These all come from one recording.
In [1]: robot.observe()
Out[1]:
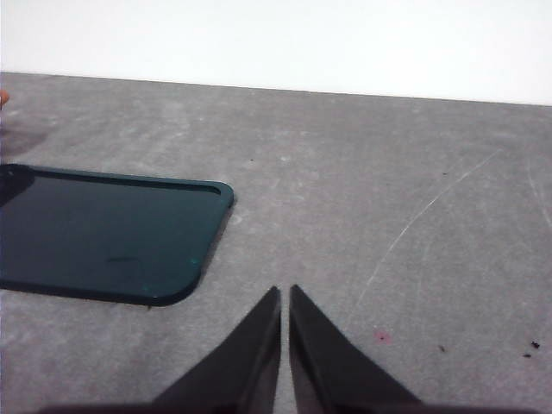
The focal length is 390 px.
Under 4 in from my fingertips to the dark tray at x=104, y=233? no
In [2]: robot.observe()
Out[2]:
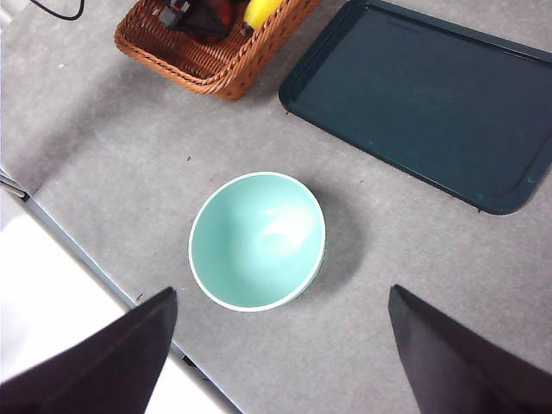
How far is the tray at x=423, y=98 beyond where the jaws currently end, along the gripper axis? 11.4 in
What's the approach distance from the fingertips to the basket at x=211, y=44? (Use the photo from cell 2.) 16.6 in
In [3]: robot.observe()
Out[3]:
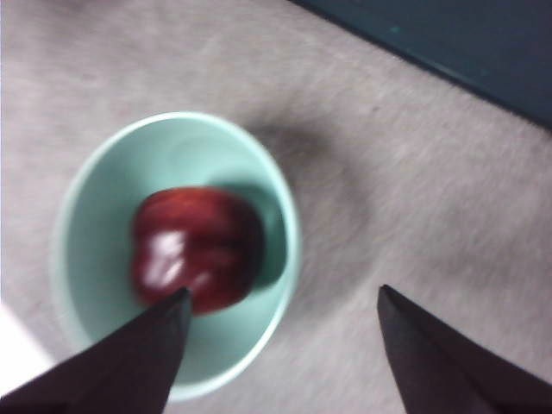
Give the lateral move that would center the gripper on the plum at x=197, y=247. left 1.5 in
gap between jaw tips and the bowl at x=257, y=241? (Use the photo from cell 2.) 10.1 in
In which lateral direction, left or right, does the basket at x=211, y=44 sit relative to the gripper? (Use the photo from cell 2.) left
